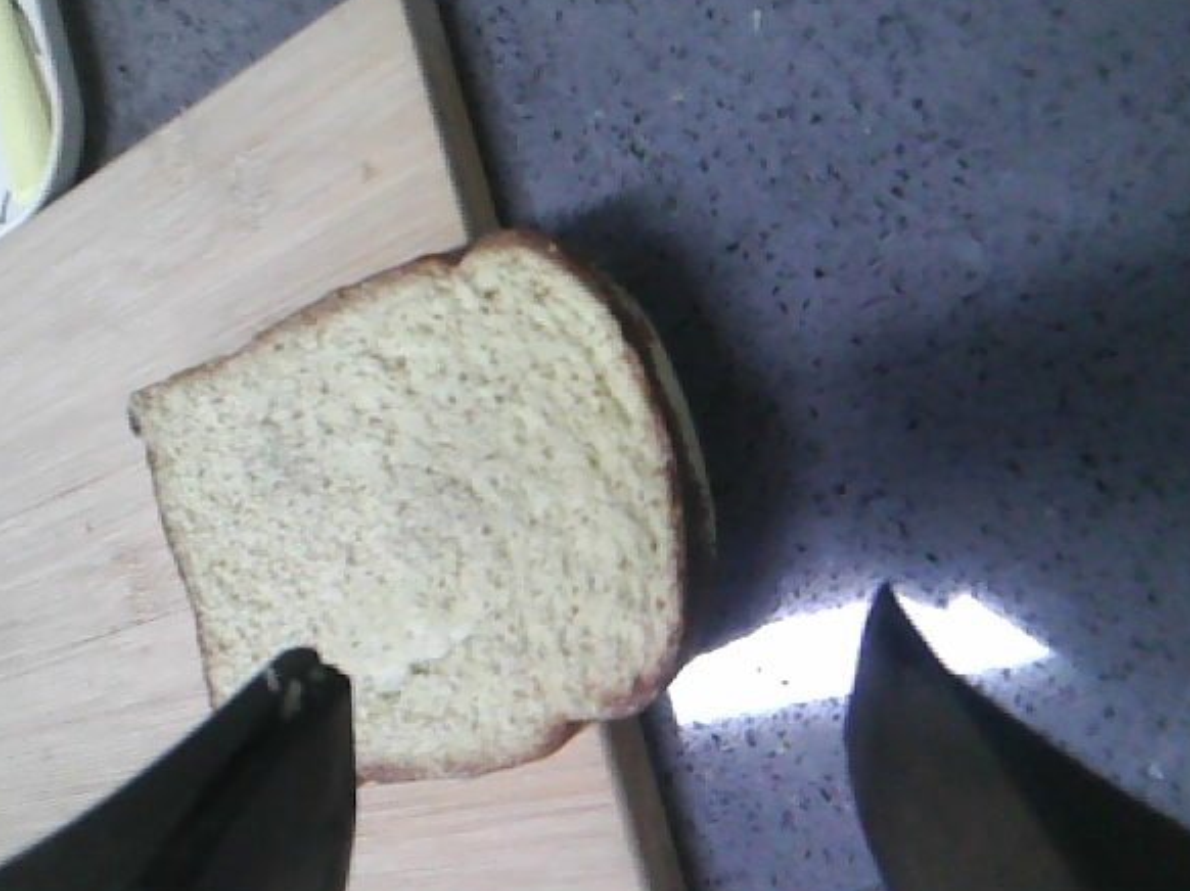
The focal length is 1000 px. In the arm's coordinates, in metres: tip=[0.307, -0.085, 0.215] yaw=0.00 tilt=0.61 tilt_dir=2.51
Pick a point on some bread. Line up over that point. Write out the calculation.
Bread: pixel (430, 487)
Where the gripper would land: (850, 578)
Gap right in the image ≈ -0.081 m
Gap up in the image ≈ 0.021 m
Image right, in the arm's axes = (cos(yaw), sin(yaw)) = (cos(0.00), sin(0.00)) = (1.000, 0.000)
Image up, in the arm's axes = (-sin(yaw), cos(yaw)) = (0.000, 1.000)
Move = gap right × image right + gap up × image up = -0.081 × (1.000, 0.000) + 0.021 × (0.000, 1.000) = (-0.081, 0.021) m
New position = tip + move = (0.307, -0.085) + (-0.081, 0.021) = (0.226, -0.064) m
Length of the move = √((-0.081)² + 0.021²) = 0.084 m
Lined up to begin with (within 0.02 m)? 0.084 ≥ 0.02, so no
